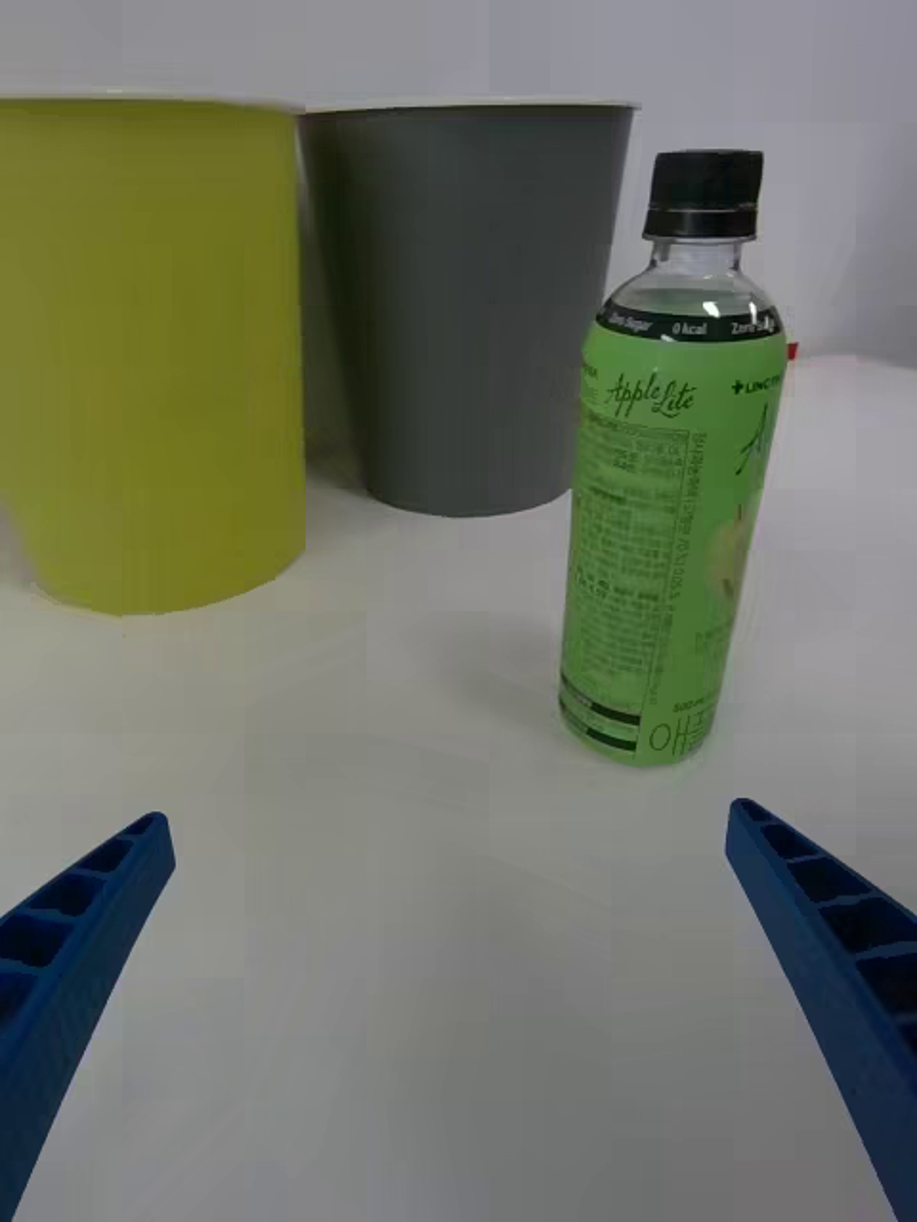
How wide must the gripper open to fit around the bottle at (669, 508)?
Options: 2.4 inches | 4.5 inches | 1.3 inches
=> 2.4 inches
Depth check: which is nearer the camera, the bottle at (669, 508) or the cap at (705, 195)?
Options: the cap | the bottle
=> the cap
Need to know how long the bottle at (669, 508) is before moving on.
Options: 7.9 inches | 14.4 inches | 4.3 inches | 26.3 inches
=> 7.9 inches
